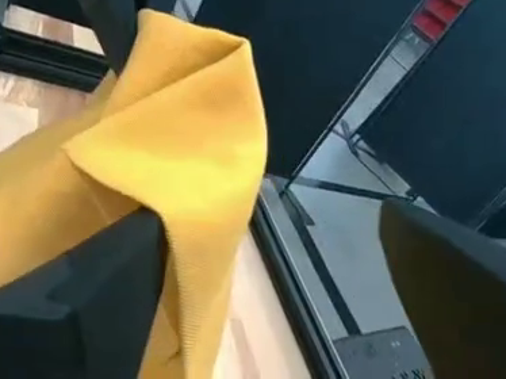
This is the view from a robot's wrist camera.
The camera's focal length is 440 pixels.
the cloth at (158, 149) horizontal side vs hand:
left
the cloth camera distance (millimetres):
119
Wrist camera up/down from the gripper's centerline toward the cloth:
up
